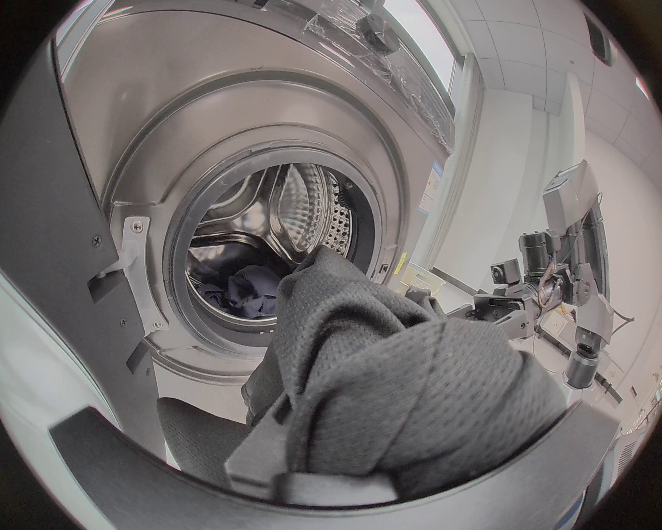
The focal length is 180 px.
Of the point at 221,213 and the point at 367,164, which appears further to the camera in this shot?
the point at 221,213

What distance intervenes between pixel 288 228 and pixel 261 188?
146 millimetres

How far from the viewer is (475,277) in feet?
6.11

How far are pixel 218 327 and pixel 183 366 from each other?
0.08 m

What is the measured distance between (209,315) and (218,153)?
223 mm

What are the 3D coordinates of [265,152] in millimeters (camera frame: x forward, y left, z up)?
(141, 59, 101)

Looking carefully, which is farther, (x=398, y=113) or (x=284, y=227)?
(x=284, y=227)

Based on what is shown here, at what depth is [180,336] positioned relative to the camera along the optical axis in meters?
0.17

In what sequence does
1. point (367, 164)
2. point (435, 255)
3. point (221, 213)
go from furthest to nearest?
point (435, 255) → point (221, 213) → point (367, 164)

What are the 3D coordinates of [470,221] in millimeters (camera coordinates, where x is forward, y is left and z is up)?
(1850, -1742, 547)

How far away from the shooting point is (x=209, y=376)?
21.5 centimetres

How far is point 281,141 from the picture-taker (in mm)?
145

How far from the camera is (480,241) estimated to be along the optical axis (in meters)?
1.79

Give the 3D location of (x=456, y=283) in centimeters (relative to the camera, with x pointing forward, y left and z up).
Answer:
(203.7, -164.3, -24.7)

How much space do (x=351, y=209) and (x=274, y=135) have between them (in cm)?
18.9

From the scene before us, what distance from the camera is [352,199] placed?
28.0cm

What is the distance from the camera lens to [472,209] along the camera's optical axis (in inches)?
71.39

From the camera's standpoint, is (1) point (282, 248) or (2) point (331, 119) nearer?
(2) point (331, 119)

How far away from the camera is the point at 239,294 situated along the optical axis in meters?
0.40

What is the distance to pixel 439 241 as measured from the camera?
1.94m

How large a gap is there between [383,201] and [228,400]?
452 mm

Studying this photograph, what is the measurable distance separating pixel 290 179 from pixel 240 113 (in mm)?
352

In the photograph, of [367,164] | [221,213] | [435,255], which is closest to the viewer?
[367,164]
